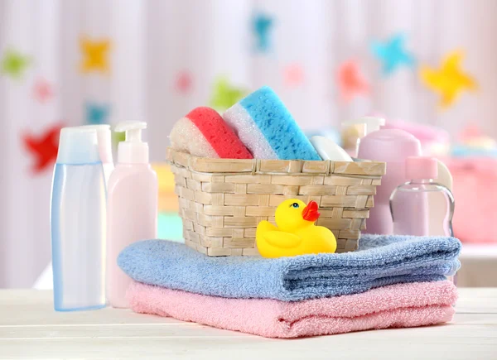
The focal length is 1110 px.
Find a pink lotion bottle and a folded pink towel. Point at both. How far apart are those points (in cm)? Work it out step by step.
Pink lotion bottle: pixel (128, 208), depth ≈ 116.0 cm
Folded pink towel: pixel (304, 313), depth ≈ 100.5 cm
Difference in the image plane ≈ 19.8 cm
Depth difference = 116.0 - 100.5 = 15.5 cm
Distance = sqrt(difference in the image plane^2 + depth difference^2) = sqrt(19.8^2 + 15.5^2) = 25.1 cm
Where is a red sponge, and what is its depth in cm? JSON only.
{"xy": [208, 136], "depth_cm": 113.1}
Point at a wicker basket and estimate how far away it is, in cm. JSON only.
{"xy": [262, 191], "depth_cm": 109.4}
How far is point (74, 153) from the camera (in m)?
1.133
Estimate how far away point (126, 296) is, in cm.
115.1
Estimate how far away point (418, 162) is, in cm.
119.3
